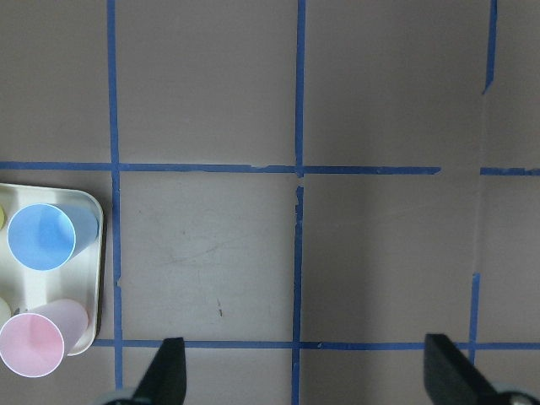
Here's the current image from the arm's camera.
The lateral correction needed for the light-blue cup at (47, 234) is to the left.
Seen from the camera, the light-blue cup at (47, 234) lies at a depth of 19.3 in.
